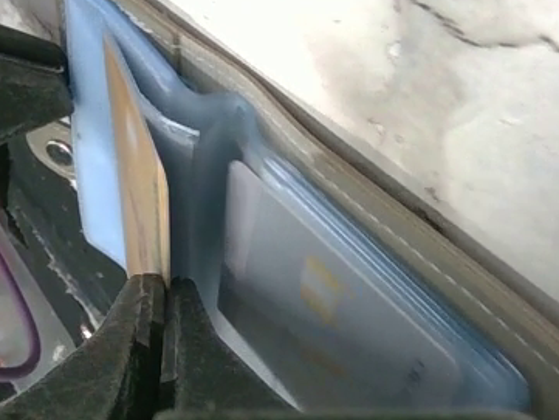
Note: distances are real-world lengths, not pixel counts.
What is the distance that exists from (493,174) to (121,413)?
0.186 ft

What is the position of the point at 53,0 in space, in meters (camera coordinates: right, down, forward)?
(-0.065, -0.061, 0.187)

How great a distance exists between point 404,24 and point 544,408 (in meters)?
0.058

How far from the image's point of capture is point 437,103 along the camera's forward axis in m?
0.095

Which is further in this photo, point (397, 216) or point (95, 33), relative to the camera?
point (95, 33)

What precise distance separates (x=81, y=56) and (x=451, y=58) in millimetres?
105

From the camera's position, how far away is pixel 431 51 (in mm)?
92

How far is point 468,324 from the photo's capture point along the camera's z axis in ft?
0.341

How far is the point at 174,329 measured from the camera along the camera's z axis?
0.107 meters

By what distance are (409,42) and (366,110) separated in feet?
0.050

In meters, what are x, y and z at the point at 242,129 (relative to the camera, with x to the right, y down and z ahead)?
(-0.007, -0.015, 0.127)

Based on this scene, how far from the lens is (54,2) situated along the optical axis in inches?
7.16

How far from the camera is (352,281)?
0.115m

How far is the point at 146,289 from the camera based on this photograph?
129mm

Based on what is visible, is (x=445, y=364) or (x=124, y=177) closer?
(x=445, y=364)

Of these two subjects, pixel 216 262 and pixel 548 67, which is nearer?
pixel 548 67

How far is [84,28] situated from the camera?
15.8 centimetres
